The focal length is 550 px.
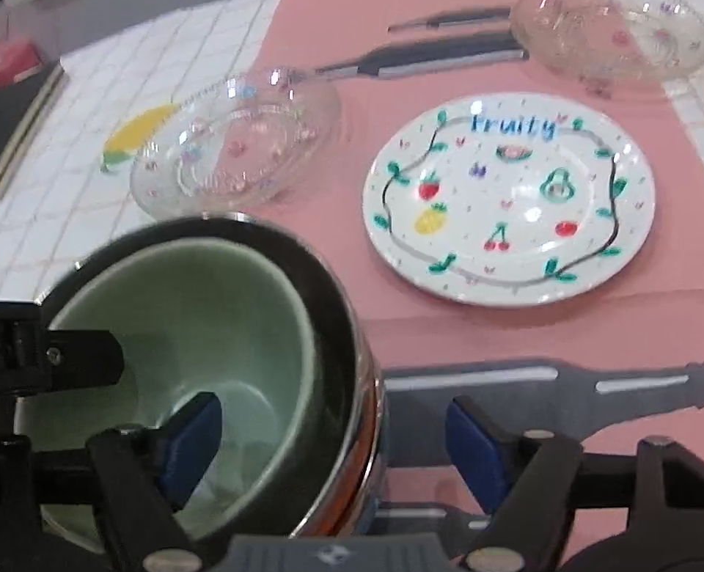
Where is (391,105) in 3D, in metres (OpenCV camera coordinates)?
(0.024, -0.111, 0.326)

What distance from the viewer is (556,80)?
303 millimetres

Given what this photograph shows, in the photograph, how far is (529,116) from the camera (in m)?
0.28

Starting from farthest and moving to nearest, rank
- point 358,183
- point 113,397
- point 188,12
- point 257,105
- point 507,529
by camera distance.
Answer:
point 188,12
point 257,105
point 358,183
point 113,397
point 507,529

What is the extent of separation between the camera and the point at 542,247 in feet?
0.76

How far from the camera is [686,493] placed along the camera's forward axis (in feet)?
0.24

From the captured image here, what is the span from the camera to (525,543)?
0.06 metres

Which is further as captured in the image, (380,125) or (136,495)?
(380,125)

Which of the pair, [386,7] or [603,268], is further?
[386,7]

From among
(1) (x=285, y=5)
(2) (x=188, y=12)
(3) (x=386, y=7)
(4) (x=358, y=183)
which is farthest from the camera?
(2) (x=188, y=12)

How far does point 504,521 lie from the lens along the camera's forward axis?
68 mm

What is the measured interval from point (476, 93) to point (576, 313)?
16.1 centimetres

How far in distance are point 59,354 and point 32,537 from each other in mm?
83

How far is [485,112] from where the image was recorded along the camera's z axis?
288 mm

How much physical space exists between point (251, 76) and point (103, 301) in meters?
0.27

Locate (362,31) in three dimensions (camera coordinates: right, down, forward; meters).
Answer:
(0.009, -0.194, 0.392)

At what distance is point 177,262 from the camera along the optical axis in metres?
0.15

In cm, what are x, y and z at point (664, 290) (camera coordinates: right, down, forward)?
(13.3, 0.3, 20.9)

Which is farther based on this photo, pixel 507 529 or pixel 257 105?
pixel 257 105

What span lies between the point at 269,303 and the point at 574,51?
0.932ft

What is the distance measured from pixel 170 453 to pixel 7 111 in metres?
0.53

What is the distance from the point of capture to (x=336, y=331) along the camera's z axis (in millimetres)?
123

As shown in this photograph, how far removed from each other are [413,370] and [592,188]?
0.12 m
